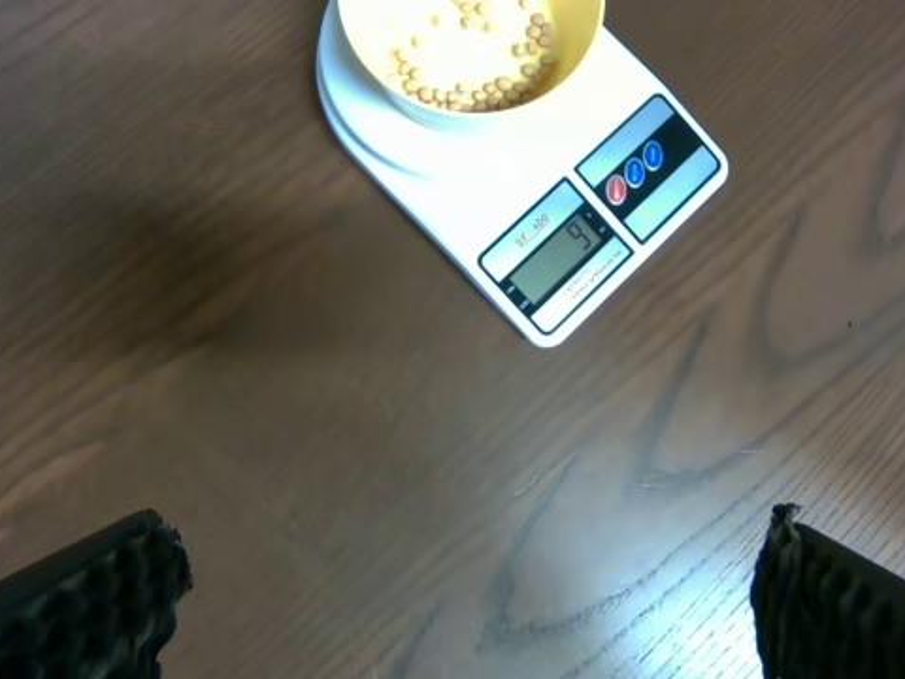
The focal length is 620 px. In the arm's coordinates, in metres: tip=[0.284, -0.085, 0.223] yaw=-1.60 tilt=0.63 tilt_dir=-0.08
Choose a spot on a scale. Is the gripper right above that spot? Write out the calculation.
Scale: pixel (583, 227)
Spot straight below the gripper: (454, 478)
Gap right in the image ≈ 0.066 m
Gap up in the image ≈ 0.134 m
Image right, in the arm's axes = (cos(yaw), sin(yaw)) = (cos(-1.60), sin(-1.60)) = (-0.029, -1.000)
Image up, in the arm's axes = (-sin(yaw), cos(yaw)) = (1.000, -0.029)
Move = gap right * image right + gap up * image up = 0.066 * (-0.029, -1.000) + 0.134 * (1.000, -0.029) = (0.132, -0.070) m
Goal = tip + move = (0.284, -0.085) + (0.132, -0.070) = (0.416, -0.155) m
Length of the move = sqrt(0.132^2 + (-0.070)^2) = 0.149 m
Lined up (within 0.02 m)? 0.149 >= 0.02, so no
